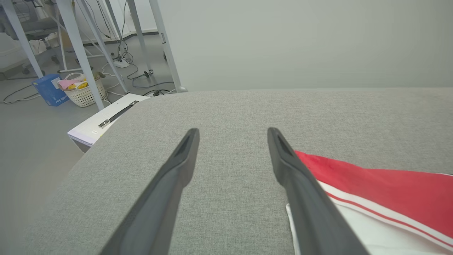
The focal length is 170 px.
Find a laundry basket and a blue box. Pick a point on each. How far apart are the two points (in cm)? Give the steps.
Laundry basket: at (80, 96), depth ≈ 119.5 cm
Blue box: at (54, 95), depth ≈ 127.6 cm
Offset in the image plane ≈ 29.6 cm
Depth offset = 127.6 - 119.5 = 8.1 cm
Distance = √(offset in the image plane² + depth offset²) = √(29.6² + 8.1²) = 30.7 cm
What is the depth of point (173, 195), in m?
0.07
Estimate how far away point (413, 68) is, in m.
0.53
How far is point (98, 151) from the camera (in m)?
0.32
